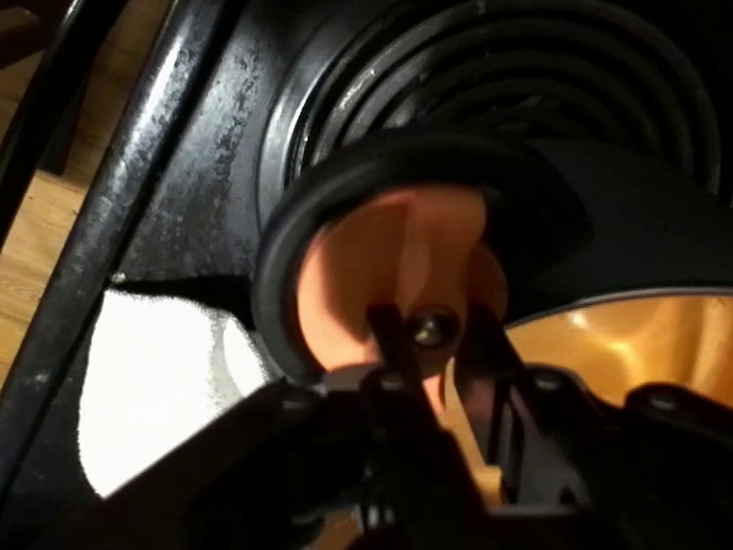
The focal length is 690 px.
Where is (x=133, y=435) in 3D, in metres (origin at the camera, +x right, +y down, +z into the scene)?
(-0.115, 0.079, 0.331)

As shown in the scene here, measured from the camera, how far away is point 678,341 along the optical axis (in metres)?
0.34

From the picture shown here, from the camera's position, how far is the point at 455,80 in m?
0.30

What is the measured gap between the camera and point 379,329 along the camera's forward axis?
0.15m

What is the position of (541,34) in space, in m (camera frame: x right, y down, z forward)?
(0.071, -0.098, 0.290)

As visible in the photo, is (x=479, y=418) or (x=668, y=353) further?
(x=668, y=353)

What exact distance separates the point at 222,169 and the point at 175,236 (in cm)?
4.2

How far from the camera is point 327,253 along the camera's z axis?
159mm

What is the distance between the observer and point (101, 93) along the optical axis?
3.693 feet

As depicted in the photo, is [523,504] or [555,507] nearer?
[555,507]

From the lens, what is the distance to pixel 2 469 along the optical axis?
0.38 metres

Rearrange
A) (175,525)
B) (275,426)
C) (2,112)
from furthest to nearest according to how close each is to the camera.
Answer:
1. (2,112)
2. (275,426)
3. (175,525)

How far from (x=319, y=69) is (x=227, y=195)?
0.240 ft

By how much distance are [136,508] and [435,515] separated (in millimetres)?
40

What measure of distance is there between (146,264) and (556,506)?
0.882ft

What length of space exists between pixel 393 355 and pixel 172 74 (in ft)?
0.66

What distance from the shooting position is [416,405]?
4.74 inches

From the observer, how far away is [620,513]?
90mm

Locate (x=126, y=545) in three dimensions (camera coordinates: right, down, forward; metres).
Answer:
(-0.030, 0.034, 0.085)

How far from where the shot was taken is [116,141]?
303 mm

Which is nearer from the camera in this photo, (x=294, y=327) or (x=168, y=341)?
(x=294, y=327)

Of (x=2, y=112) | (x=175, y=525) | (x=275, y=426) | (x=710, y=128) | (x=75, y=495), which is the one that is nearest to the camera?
(x=175, y=525)

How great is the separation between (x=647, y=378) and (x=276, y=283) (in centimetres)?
24.8
